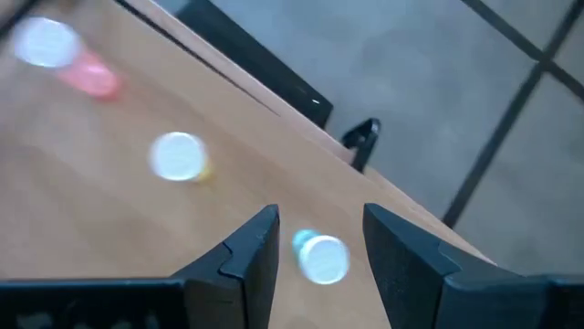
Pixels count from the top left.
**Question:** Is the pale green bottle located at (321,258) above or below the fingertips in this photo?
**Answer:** Below

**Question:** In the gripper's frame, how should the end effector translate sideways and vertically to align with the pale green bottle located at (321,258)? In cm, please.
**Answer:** 0.2 centimeters right, 5.1 centimeters down

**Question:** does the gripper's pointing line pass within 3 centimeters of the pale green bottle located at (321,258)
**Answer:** Nope

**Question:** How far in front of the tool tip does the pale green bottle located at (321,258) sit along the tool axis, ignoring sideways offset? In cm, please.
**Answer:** Approx. 4.1 centimeters

